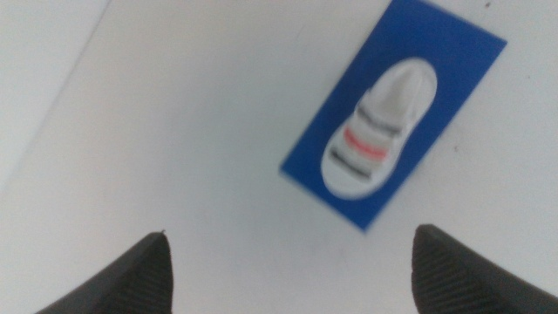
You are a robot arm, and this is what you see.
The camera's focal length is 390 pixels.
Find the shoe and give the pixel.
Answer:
<379, 131>
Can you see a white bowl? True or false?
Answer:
False
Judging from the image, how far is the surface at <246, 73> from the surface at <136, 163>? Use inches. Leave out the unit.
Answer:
6.0
